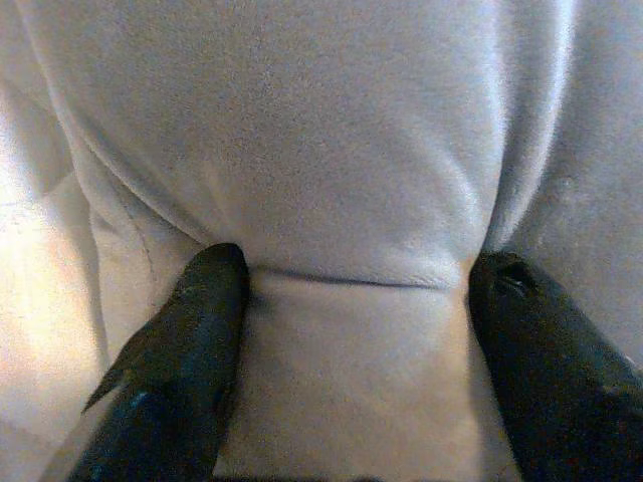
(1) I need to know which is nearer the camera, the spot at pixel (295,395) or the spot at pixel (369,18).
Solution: Looking at the spot at pixel (295,395) and the spot at pixel (369,18), what sits nearer the lens is the spot at pixel (369,18).
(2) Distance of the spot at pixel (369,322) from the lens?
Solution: In camera coordinates, the spot at pixel (369,322) has a depth of 3.1 inches.
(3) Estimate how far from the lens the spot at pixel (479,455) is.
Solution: In camera coordinates, the spot at pixel (479,455) has a depth of 2.9 inches.
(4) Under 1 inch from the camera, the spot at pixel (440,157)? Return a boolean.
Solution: false
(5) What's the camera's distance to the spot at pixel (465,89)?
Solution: In this image, the depth of the spot at pixel (465,89) is roughly 2.6 inches.
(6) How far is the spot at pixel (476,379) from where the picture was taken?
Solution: The spot at pixel (476,379) sits 3.2 inches from the camera.
